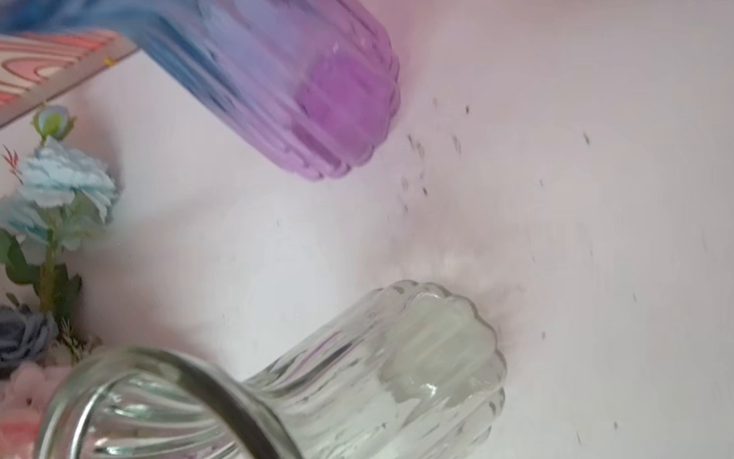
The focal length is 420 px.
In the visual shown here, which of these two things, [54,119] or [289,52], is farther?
[54,119]

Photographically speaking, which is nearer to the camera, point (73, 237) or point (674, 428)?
point (674, 428)

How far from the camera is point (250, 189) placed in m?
0.335

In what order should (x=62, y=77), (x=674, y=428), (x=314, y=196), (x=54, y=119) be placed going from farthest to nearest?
1. (x=62, y=77)
2. (x=54, y=119)
3. (x=314, y=196)
4. (x=674, y=428)

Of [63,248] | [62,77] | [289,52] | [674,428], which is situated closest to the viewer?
[289,52]

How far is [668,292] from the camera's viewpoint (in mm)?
245

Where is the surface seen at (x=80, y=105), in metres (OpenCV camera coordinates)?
(-0.286, -0.114, 0.403)

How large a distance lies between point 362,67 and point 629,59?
0.154 m

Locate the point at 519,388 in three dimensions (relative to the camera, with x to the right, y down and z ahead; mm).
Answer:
(95, 95, 263)

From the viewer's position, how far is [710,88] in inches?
9.80

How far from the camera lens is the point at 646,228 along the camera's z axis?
0.824ft

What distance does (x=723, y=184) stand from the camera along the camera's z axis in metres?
0.243

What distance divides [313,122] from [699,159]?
0.689 feet

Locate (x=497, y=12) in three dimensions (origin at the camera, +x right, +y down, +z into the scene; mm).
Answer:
(80, -126, 286)

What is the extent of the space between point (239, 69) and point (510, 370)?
8.80 inches

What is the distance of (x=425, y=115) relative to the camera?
0.295 metres

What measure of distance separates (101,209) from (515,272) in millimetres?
343

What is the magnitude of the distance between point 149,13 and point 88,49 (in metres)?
0.374

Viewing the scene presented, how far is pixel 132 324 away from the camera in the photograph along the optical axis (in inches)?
14.32

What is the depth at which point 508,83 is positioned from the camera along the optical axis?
0.281m

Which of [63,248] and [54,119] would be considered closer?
[54,119]

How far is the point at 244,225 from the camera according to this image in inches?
13.15

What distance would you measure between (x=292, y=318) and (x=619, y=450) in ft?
0.737
